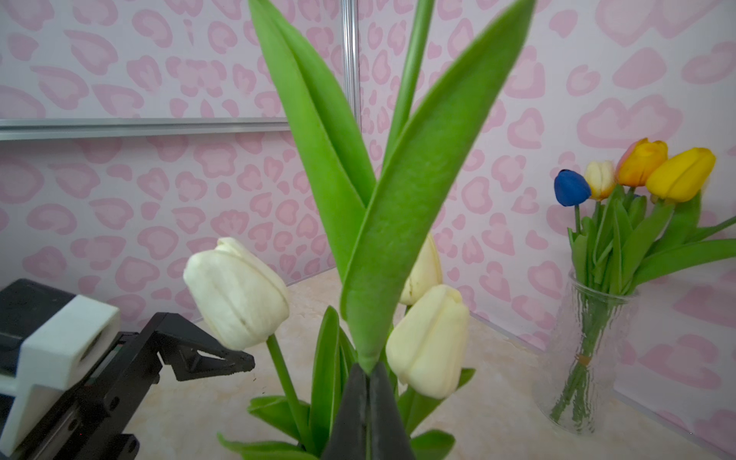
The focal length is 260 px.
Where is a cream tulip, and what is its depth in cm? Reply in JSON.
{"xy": [239, 291], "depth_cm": 10.2}
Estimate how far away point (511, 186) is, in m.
0.479
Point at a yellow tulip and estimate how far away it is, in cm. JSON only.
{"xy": [645, 155], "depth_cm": 25.2}
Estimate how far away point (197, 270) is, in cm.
9.7
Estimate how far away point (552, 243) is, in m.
0.446
